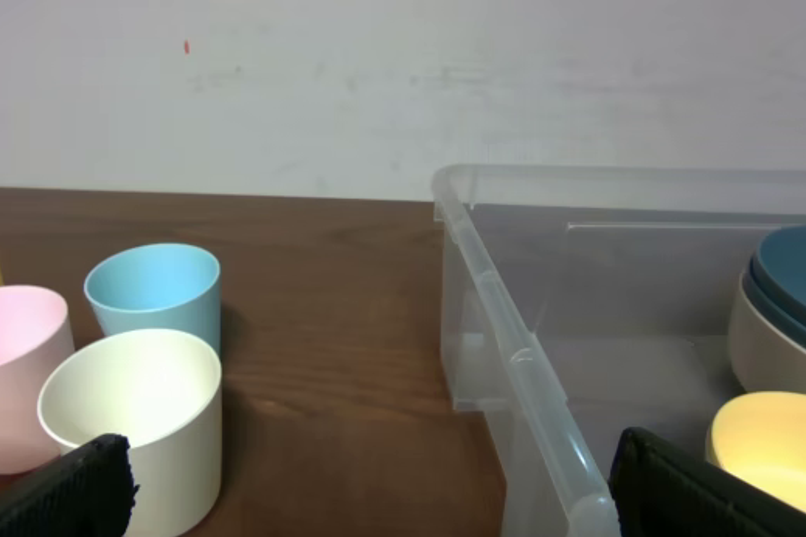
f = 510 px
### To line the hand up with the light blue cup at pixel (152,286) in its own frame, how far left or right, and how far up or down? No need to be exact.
Left by 14 cm, down by 8 cm

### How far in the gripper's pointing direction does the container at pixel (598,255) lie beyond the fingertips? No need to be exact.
26 cm

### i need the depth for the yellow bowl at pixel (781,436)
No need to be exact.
26 cm

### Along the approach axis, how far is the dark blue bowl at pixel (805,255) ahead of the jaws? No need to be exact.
23 cm

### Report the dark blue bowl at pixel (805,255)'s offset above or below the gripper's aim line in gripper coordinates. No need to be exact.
Down by 6 cm

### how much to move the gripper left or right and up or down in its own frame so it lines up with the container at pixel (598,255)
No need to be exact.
Right by 17 cm, down by 7 cm

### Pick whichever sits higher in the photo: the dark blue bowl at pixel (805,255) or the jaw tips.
The dark blue bowl at pixel (805,255)

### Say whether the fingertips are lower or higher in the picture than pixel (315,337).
Lower

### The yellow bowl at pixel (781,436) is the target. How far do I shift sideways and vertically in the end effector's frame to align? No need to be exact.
Right by 22 cm, down by 11 cm

